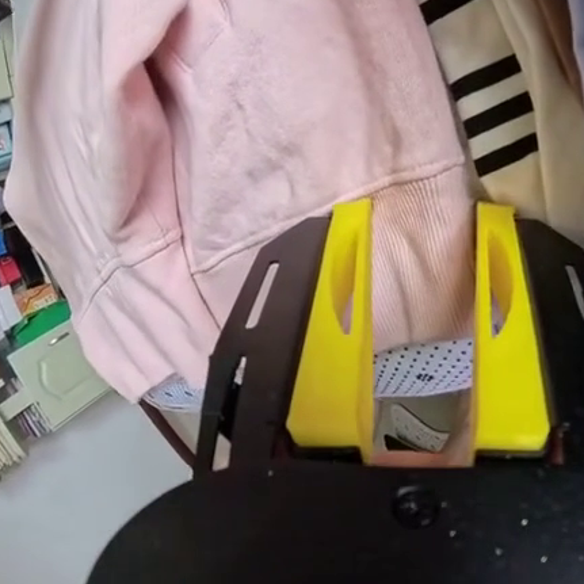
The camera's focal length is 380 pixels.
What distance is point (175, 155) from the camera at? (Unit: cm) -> ~21 centimeters.
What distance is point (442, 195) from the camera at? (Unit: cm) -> ~13 centimeters.
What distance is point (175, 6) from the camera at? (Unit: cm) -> ~14 centimeters.
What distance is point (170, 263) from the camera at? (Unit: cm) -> ~25 centimeters.
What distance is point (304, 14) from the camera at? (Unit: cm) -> ~12 centimeters.
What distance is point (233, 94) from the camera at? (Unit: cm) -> ~15 centimeters.
